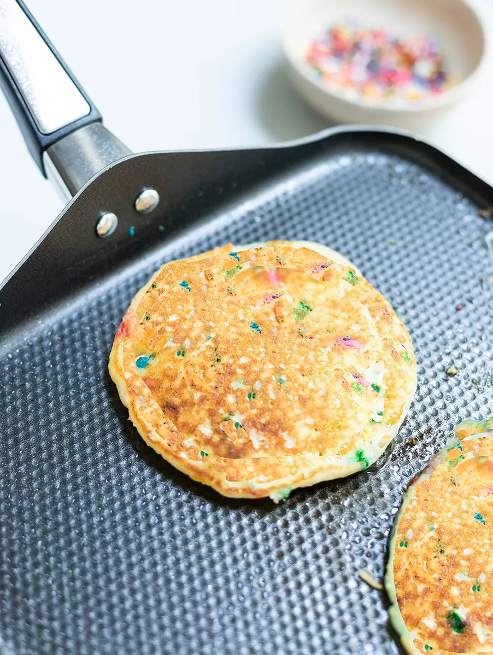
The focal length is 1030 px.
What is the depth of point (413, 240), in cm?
39.4
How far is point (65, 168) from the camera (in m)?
0.356
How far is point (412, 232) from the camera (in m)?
0.396
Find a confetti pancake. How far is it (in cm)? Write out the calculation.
Position in the image: (264, 367)
Endpoints: (112, 354), (414, 383)
Apparent size = √((414 − 112)² + (383 − 354)²) = 303 px
Physical size ≈ 10.3 cm
Distance from the camera = focal length × physical size ÷ apparent size = 1030 × 10.3 ÷ 303 = 35.0 cm
